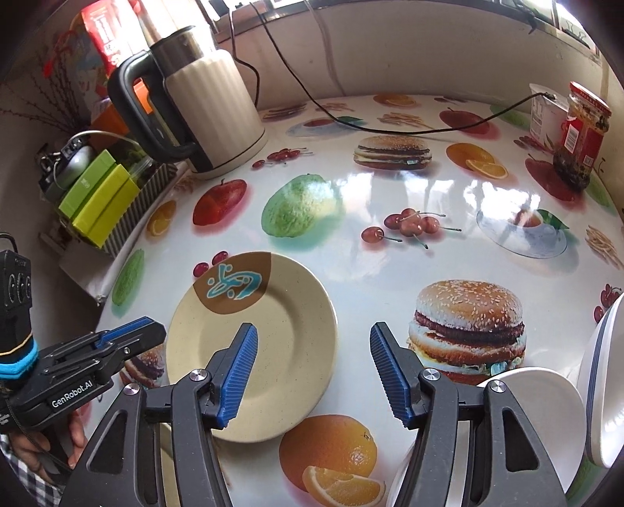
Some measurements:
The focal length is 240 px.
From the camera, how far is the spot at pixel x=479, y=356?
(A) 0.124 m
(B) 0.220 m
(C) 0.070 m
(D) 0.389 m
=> A
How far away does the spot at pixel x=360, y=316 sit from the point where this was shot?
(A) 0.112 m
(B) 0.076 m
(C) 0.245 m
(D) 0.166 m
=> D
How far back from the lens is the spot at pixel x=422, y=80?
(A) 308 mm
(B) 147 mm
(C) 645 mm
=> A
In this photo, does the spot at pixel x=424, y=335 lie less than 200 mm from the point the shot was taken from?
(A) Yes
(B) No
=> A
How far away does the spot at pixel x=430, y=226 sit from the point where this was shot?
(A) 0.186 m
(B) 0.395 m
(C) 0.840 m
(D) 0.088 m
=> A
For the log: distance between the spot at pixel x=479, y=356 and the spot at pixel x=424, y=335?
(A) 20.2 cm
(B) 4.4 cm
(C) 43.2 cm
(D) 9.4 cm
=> B
